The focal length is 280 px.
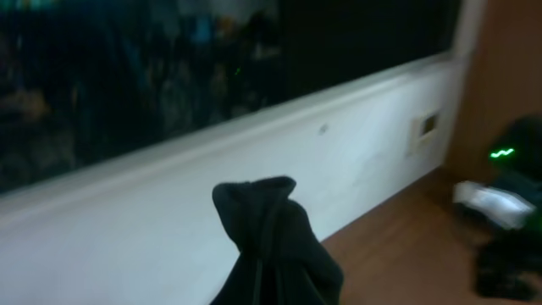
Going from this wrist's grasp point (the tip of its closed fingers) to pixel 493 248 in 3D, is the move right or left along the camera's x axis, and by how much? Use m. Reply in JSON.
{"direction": "right", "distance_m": 0.277}

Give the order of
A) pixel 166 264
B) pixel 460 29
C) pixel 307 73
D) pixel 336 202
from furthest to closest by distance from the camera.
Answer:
pixel 460 29 > pixel 336 202 > pixel 307 73 > pixel 166 264

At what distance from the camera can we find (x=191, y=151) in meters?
0.443

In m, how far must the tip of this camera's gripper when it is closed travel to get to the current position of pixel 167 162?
0.366

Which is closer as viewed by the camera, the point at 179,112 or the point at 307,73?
the point at 179,112

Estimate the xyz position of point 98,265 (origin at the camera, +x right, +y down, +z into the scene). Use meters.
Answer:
(-0.263, 0.171, 0.414)

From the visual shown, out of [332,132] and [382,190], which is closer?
[332,132]

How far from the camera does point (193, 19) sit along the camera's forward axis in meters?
0.409

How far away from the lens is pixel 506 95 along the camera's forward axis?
0.759 meters

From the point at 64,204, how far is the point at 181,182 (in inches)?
6.09

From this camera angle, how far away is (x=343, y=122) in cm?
60.5

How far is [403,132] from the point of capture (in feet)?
2.496

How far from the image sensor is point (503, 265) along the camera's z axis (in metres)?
0.327

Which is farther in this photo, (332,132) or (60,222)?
(332,132)

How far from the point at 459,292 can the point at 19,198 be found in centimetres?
80.5

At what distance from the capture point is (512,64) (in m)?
0.726

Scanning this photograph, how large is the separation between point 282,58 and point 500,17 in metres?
0.637

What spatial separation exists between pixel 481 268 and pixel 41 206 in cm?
56.9

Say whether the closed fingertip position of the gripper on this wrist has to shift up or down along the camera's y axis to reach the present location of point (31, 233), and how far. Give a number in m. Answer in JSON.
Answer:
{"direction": "down", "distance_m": 0.070}

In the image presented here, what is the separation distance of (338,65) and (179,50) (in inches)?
13.35

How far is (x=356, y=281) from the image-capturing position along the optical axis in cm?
63.2

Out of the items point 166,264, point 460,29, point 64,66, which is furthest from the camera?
point 460,29

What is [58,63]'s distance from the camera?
35.2 centimetres

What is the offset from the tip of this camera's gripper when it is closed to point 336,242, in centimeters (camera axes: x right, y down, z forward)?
(17.5, 20.7, 64.1)

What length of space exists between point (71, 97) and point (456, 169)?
3.587 ft

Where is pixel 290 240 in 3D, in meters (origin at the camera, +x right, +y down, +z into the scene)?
(0.005, 0.026, 0.081)

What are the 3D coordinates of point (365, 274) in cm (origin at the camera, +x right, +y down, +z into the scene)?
(22.1, 28.6, 64.5)
